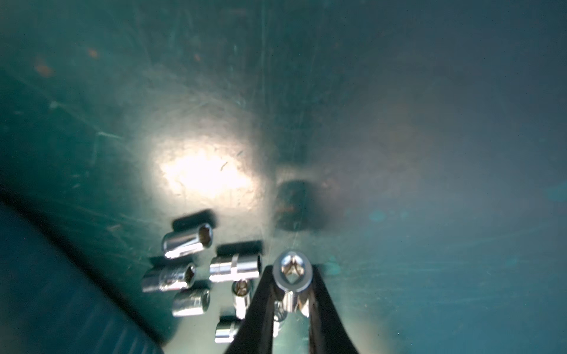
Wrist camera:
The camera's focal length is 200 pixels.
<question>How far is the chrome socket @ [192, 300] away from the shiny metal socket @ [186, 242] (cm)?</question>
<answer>Straight line: 5.4 centimetres.</answer>
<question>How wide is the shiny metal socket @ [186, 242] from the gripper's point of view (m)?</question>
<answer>Best guess: 0.010 metres.</answer>
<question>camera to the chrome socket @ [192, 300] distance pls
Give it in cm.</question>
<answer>12.0 centimetres from the camera.</answer>
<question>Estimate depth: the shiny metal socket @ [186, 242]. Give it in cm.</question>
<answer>It's 8.9 centimetres away.</answer>
